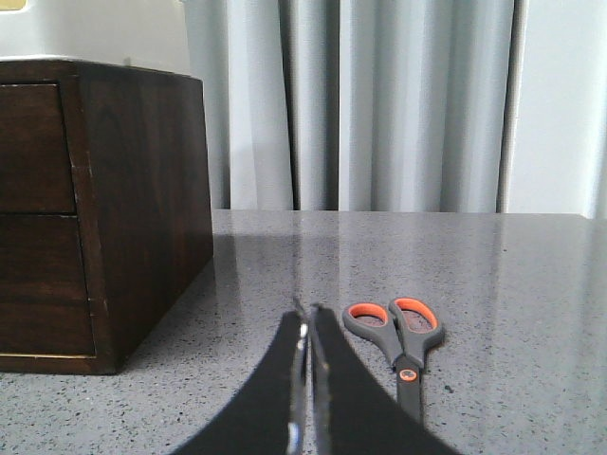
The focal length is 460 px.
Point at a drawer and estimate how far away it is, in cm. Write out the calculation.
Position in the image: (34, 160)
Edges: (36, 84), (36, 212)
Size in the image = 212 - 84 = 128 px
True size: about 7.8 cm
Depth = focal length * true size / size in the image = 460 * 7.8 / 128 = 28.0 cm
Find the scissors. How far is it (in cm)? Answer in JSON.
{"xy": [403, 343], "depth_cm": 34.2}
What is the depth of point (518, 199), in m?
0.74
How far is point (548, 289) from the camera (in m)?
0.45
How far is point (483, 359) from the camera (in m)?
0.33
